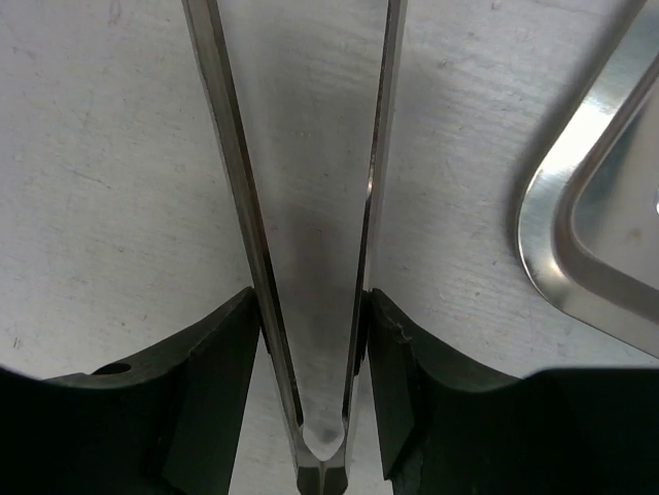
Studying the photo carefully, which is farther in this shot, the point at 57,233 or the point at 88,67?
the point at 57,233

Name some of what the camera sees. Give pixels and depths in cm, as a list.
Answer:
- round-cornered steel tray (541,253): 13.5 cm

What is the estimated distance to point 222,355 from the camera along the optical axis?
0.100 m

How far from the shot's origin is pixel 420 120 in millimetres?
132

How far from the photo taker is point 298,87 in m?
0.133

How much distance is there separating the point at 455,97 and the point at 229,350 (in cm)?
10.3

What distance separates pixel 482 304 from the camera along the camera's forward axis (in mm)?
149

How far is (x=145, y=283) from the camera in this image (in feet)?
0.542

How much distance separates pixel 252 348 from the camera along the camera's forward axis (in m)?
0.138

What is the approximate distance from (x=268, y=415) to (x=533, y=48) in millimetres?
171

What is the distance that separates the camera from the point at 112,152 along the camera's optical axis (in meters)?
0.149

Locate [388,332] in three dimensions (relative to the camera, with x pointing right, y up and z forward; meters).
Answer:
(0.015, -0.020, 0.102)

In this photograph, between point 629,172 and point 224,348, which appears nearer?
point 224,348

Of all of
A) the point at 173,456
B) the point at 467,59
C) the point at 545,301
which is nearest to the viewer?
the point at 173,456

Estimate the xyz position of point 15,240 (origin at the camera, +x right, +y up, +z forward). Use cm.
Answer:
(-13.2, 0.5, 16.7)

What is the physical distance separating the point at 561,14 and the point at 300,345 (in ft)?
0.468

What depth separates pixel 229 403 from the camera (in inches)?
4.19

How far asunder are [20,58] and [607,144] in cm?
20.0
